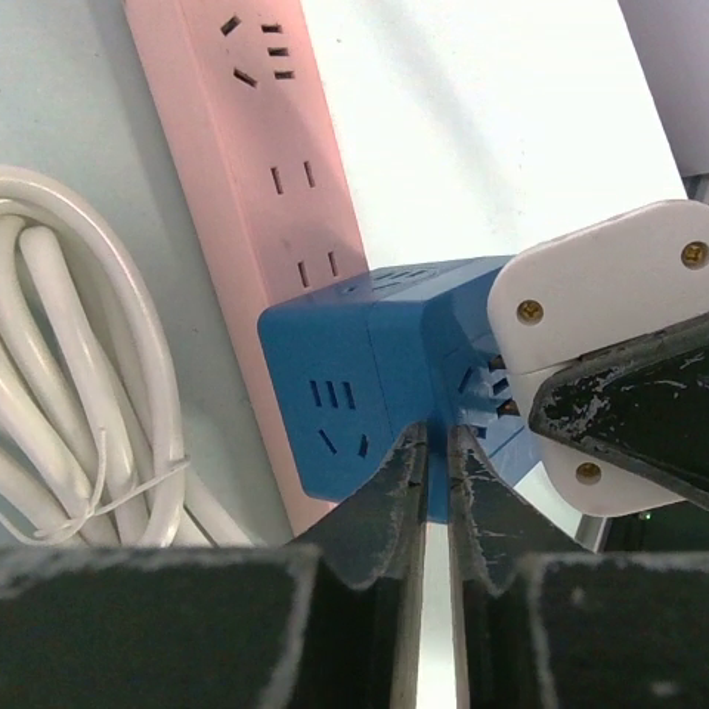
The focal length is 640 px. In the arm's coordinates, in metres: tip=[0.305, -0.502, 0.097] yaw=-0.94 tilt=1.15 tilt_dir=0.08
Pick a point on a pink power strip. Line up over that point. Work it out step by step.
Pink power strip: pixel (228, 58)
Where the gripper would land: (339, 428)
Gap right in the image ≈ -0.023 m
Gap up in the image ≈ 0.099 m
Image right, in the arm's axes = (cos(yaw), sin(yaw)) = (cos(-0.94), sin(-0.94)) = (0.590, -0.808)
Image up, in the arm's axes = (-sin(yaw), cos(yaw)) = (0.808, 0.590)
Move = gap right * image right + gap up * image up = -0.023 * (0.590, -0.808) + 0.099 * (0.808, 0.590) = (0.066, 0.077) m
Target = tip + move = (0.305, -0.502) + (0.066, 0.077) = (0.371, -0.425) m
Length of the move = sqrt(0.066^2 + 0.077^2) = 0.101 m
Lined up before moving (within 0.02 m)? 0.101 >= 0.02, so no
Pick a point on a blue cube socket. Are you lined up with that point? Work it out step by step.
Blue cube socket: pixel (380, 346)
Where the gripper would land: (339, 428)
Gap right in the image ≈ -0.008 m (measured in the arm's xy plane; from this camera angle, the point appears right of the landing spot)
Gap up in the image ≈ 0.022 m
Image right, in the arm's axes = (cos(yaw), sin(yaw)) = (cos(-0.94), sin(-0.94)) = (0.590, -0.808)
Image up, in the arm's axes = (-sin(yaw), cos(yaw)) = (0.808, 0.590)
Move = gap right * image right + gap up * image up = -0.008 * (0.590, -0.808) + 0.022 * (0.808, 0.590) = (0.013, 0.019) m
Target = tip + move = (0.305, -0.502) + (0.013, 0.019) = (0.318, -0.483) m
Length of the move = sqrt(0.013^2 + 0.019^2) = 0.023 m
Lined up (within 0.02 m)? 0.023 >= 0.02, so no
